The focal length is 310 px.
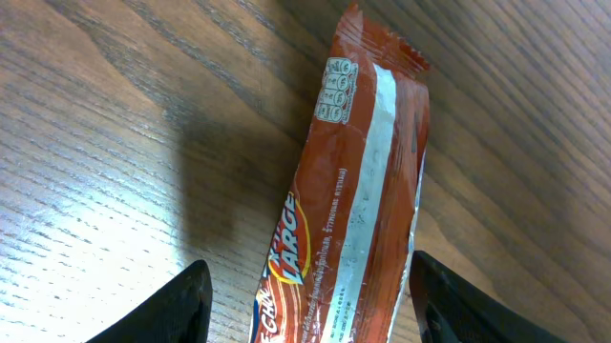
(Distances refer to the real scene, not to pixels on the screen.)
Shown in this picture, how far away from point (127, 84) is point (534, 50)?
0.17 meters

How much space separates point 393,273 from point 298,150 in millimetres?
54

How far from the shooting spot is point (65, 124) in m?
0.09

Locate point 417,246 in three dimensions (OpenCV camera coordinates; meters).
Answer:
(0.052, 0.034, 0.139)

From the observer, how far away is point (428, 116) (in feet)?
0.35

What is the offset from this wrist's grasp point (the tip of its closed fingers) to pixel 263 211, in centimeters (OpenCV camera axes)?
(-1.4, -1.9, 2.2)

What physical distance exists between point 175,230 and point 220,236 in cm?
1.6

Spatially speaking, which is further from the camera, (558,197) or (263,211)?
(558,197)

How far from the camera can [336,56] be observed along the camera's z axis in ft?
0.30

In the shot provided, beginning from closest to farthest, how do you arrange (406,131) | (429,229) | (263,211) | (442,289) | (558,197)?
(442,289), (406,131), (263,211), (429,229), (558,197)

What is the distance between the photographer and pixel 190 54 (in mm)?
102

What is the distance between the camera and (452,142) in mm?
137

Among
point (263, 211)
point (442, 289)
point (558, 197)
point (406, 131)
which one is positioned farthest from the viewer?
point (558, 197)

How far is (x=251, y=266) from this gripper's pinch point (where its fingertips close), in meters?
0.03

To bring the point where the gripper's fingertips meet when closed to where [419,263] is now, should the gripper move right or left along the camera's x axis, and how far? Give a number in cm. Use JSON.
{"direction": "right", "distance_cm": 3.3}

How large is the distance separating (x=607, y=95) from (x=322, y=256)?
0.18 metres

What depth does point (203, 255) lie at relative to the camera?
113mm

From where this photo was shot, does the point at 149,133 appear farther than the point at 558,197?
No

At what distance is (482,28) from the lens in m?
0.13

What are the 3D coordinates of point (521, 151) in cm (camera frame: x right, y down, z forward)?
(10.7, -0.9, 14.9)

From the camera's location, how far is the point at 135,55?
0.319 ft

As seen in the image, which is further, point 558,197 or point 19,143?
point 558,197

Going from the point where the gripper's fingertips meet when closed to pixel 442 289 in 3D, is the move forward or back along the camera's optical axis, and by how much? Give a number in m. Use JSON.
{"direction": "back", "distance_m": 0.023}

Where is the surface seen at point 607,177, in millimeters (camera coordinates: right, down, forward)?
(169, 4, 170)

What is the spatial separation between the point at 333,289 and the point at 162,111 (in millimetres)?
77

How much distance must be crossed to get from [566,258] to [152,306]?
207 millimetres

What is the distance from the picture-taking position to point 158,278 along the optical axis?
0.11 meters
